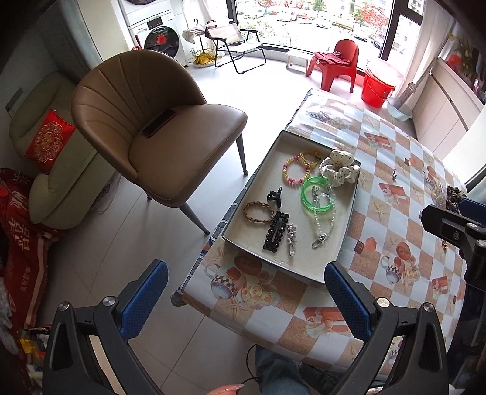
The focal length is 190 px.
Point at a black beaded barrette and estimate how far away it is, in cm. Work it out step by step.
Location: (281, 218)
Endpoints: (269, 250), (282, 212)
Size in pixels = √((282 - 269)² + (250 - 212)²) = 40 px
Real size ≈ 7.9 cm
Distance = focal length × real size / size in pixels = 190 × 7.9 / 40 = 37.5 cm
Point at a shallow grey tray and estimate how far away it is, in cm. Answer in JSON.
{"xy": [247, 235], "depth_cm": 36.2}
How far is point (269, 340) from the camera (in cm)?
27.4
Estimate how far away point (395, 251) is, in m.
0.32
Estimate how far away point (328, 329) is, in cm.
27.2
